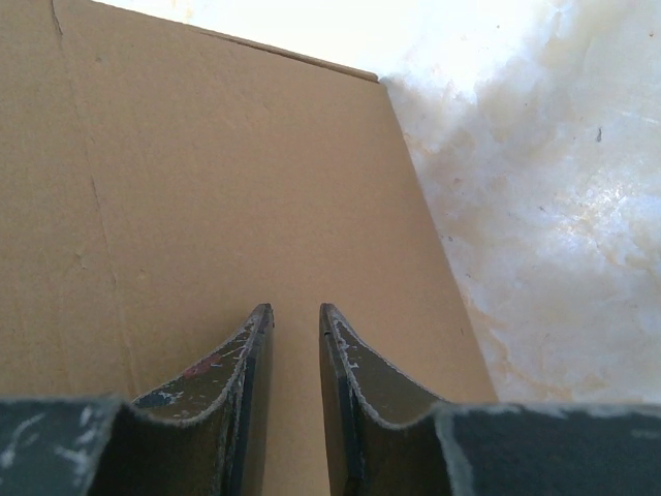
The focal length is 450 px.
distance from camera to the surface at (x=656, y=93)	190 mm
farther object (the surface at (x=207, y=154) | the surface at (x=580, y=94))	the surface at (x=580, y=94)
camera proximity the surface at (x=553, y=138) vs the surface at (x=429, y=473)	the surface at (x=429, y=473)
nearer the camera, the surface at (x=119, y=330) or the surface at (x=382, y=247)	the surface at (x=119, y=330)
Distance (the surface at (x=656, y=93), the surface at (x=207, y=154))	185 mm
